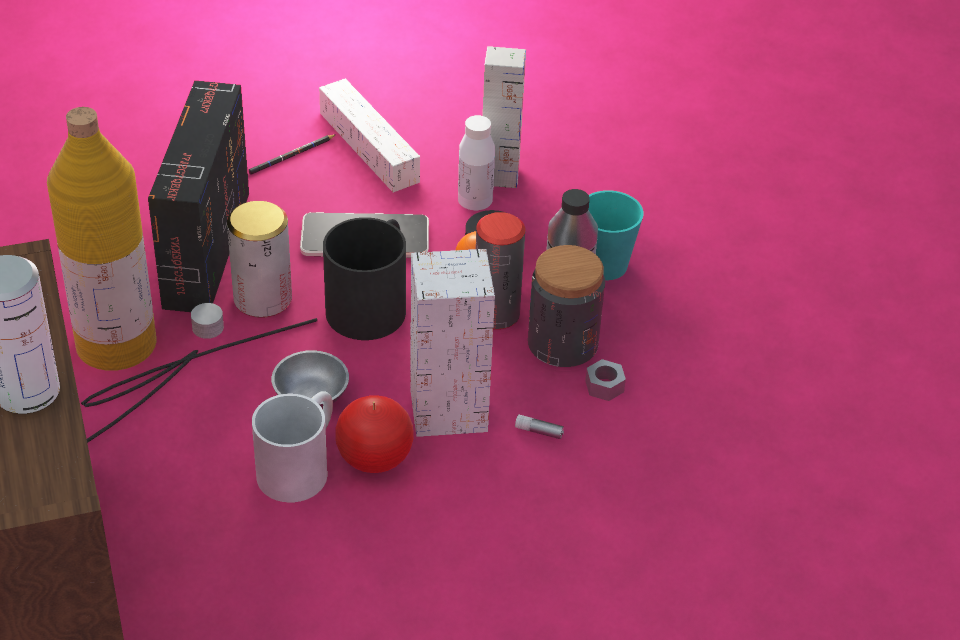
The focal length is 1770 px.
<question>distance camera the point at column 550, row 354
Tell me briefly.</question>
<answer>193 centimeters or so.</answer>
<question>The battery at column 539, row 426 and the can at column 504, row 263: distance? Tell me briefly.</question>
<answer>Somewhere around 18 centimeters.</answer>
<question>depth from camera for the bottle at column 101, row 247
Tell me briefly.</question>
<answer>About 180 centimeters from the camera.</answer>
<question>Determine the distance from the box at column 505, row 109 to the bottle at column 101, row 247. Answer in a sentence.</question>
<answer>That's roughly 53 centimeters.</answer>
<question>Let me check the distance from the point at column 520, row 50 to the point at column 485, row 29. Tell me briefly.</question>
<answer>Looks like 36 centimeters.</answer>
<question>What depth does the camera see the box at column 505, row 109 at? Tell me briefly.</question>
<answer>Looks like 209 centimeters.</answer>
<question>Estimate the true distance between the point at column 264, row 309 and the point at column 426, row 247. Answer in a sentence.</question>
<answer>My estimate is 22 centimeters.</answer>
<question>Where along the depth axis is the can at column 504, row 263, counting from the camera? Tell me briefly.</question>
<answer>Looks like 191 centimeters.</answer>
